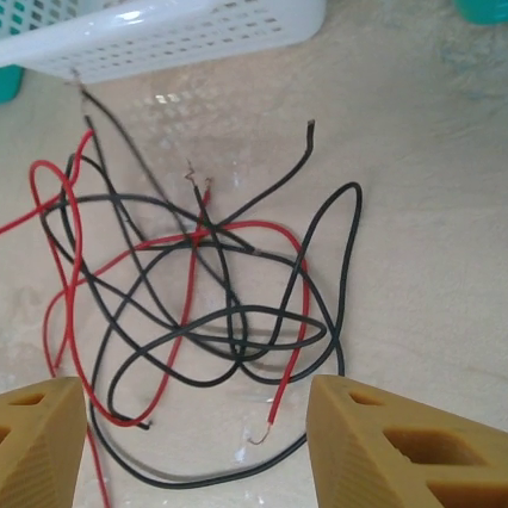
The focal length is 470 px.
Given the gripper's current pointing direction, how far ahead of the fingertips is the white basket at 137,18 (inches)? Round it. 7 in
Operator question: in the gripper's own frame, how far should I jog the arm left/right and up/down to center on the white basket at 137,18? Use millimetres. Left by 30 mm, then up by 61 mm
